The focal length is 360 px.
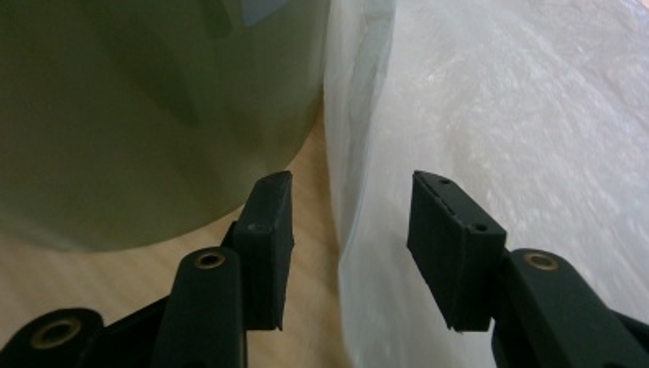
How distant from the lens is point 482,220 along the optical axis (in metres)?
0.074

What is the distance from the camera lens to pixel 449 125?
6.16 inches

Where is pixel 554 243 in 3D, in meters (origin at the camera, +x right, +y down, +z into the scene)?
(0.082, 0.021, 0.127)

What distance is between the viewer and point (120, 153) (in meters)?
0.089

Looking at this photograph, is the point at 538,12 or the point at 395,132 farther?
the point at 538,12

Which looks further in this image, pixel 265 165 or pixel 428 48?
pixel 428 48

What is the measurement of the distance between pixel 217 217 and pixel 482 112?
0.123 metres

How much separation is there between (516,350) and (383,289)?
0.055 metres

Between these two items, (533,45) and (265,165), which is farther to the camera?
(533,45)

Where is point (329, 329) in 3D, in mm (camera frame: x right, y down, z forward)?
(2, 45, 111)

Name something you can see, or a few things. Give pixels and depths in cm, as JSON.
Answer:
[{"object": "bucket wall", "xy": [138, 107], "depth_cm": 8.1}, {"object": "plastic bag", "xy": [506, 114], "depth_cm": 16.1}]

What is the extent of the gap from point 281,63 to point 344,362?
0.296 ft

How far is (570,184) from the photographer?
14.0cm

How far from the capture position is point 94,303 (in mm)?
114

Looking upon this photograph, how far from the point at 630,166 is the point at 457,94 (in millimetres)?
74

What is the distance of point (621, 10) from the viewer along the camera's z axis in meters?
0.206

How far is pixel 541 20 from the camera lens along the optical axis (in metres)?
0.200

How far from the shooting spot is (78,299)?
4.50 inches
